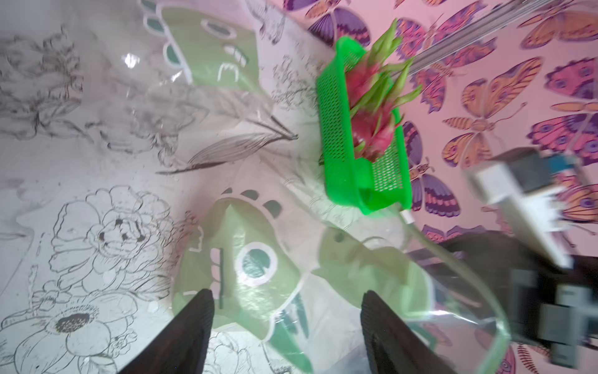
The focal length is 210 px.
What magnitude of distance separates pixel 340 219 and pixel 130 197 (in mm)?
396

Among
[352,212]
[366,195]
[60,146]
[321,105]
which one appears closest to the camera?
[60,146]

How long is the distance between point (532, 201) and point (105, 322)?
40.2cm

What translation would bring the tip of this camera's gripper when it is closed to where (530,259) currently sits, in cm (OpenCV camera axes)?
(20.0, 0.9, 7.8)

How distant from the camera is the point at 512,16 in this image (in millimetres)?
542

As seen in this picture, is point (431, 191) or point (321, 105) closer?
point (321, 105)

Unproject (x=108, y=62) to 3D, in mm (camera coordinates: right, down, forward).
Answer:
(-219, -137, 253)

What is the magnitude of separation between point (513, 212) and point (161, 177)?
14.42 inches

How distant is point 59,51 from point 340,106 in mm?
412

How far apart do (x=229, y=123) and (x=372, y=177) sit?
1.426 feet

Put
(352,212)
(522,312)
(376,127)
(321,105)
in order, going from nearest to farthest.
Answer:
(522,312) → (376,127) → (321,105) → (352,212)

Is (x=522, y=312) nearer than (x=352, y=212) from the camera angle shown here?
Yes

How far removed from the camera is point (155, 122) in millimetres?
276

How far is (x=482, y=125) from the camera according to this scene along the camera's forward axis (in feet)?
1.934

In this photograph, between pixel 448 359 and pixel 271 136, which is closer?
pixel 448 359

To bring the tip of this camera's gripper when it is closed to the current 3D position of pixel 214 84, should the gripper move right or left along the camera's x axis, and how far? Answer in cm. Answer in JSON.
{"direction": "left", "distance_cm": 8.6}

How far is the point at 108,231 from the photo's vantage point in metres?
0.228

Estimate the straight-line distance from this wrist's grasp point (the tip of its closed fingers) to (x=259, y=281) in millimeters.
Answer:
107

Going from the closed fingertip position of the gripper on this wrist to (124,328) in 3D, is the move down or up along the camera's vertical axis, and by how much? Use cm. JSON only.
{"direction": "down", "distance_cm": 9.4}

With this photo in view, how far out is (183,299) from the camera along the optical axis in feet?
0.691

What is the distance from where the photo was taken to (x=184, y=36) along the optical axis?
225 mm

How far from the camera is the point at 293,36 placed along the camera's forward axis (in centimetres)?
50.3

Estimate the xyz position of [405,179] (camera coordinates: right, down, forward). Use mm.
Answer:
(303, -9, 545)

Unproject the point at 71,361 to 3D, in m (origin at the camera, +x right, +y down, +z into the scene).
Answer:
(-0.203, 0.157, 0.195)

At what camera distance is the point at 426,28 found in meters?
0.598

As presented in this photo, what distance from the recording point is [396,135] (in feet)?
1.877

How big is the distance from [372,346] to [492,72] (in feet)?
2.640
